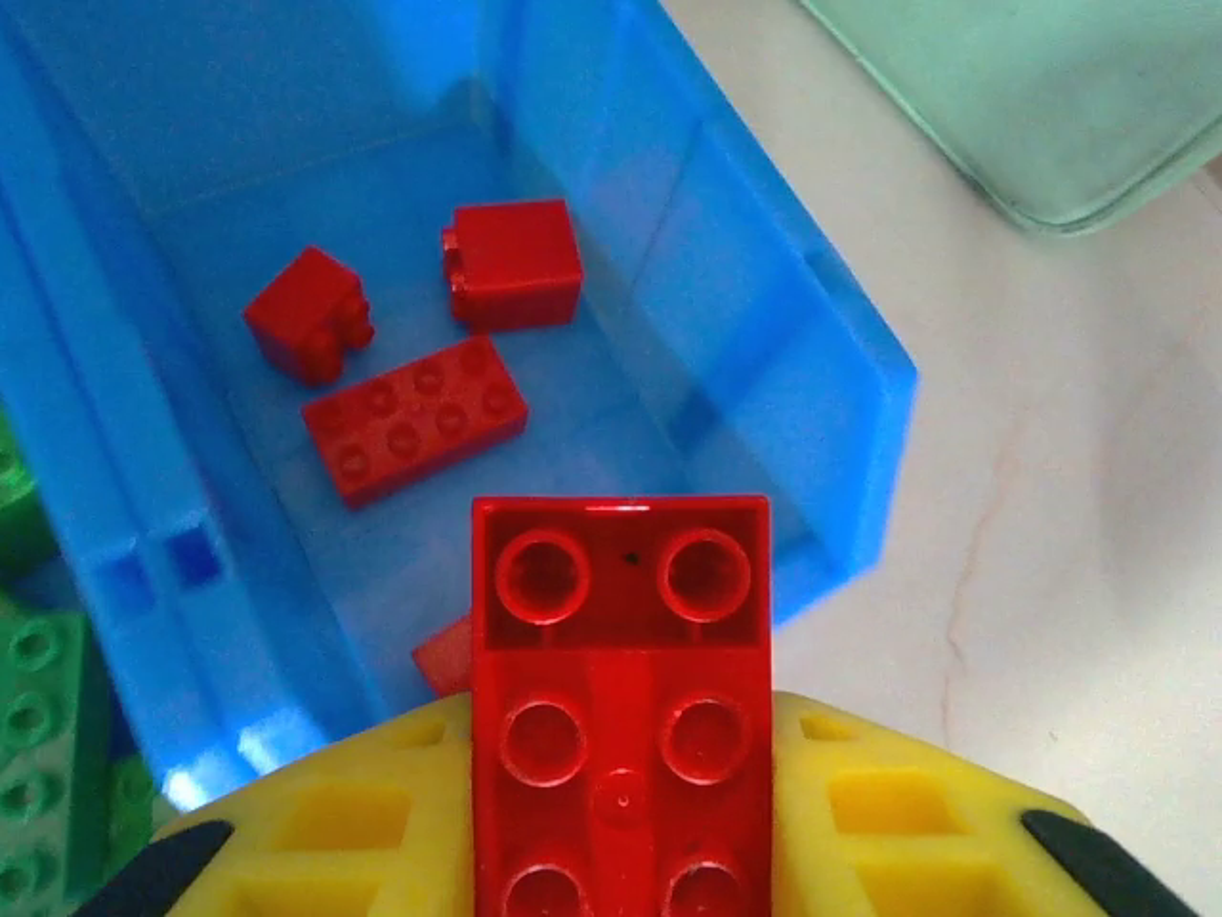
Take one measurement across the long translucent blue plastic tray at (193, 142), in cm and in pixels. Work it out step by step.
Real size: about 16.1 cm
Edge pixels: (15, 427), (786, 185)
Apparent size = sqrt((786 - 15)^2 + (427 - 185)^2) = 808 px
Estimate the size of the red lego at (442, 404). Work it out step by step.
Real size: about 6.2 cm
Edge pixels: (323, 460), (508, 374)
Apparent size = sqrt((508 - 323)^2 + (460 - 374)^2) = 204 px
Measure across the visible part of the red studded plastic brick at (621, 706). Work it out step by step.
Real size: about 2.7 cm
Edge pixels: (474, 706), (770, 706)
Apparent size = 770 - 474 = 296 px
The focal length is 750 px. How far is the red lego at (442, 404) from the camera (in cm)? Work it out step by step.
Depth = focal length * real size / apparent size = 750 * 6.2 / 204 = 22.8 cm
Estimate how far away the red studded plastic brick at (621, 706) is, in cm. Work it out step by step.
Depth = focal length * real size / apparent size = 750 * 2.7 / 296 = 6.8 cm
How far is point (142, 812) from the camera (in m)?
0.184
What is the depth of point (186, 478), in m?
0.128
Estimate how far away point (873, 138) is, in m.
0.341
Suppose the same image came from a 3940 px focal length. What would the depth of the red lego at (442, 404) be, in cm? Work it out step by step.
Depth = focal length * real size / apparent size = 3940 * 6.2 / 204 = 119.7 cm
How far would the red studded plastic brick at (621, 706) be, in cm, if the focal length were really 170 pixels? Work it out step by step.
Depth = focal length * real size / apparent size = 170 * 2.7 / 296 = 1.6 cm
